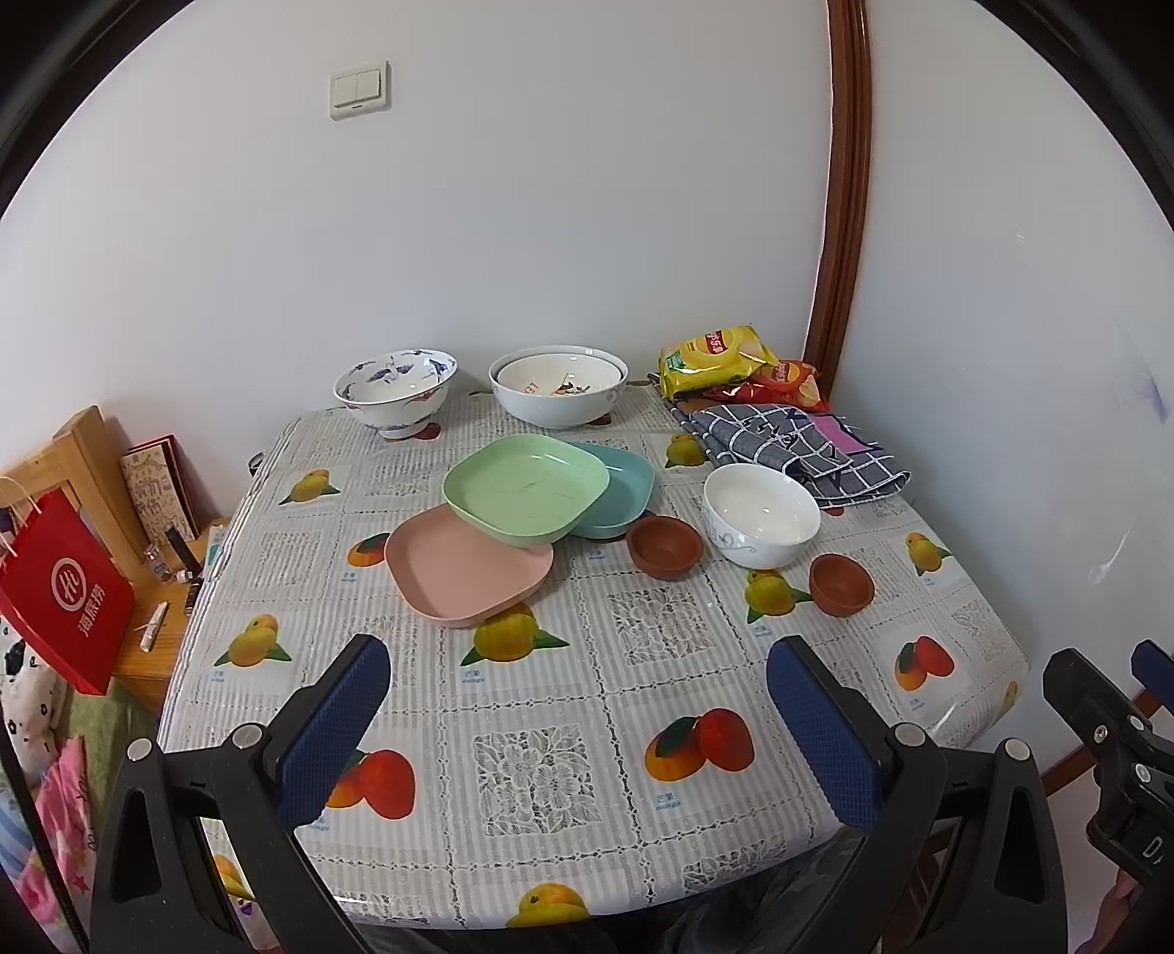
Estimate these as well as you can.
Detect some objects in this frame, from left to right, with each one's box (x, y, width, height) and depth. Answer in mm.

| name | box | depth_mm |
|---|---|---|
| white bowl | [334, 349, 123, 90] | 647 |
| pink square plate | [385, 504, 168, 123] | 409 |
| green square plate | [443, 434, 167, 113] | 459 |
| white bowl | [489, 345, 139, 84] | 692 |
| blue square plate | [571, 442, 84, 97] | 495 |
| small brown bowl | [626, 515, 77, 65] | 435 |
| yellow chip bag | [659, 325, 117, 74] | 632 |
| checkered cloth | [672, 404, 238, 105] | 542 |
| white bowl | [703, 463, 119, 106] | 451 |
| red chip bag | [704, 360, 124, 52] | 633 |
| small brown bowl | [809, 553, 66, 64] | 390 |

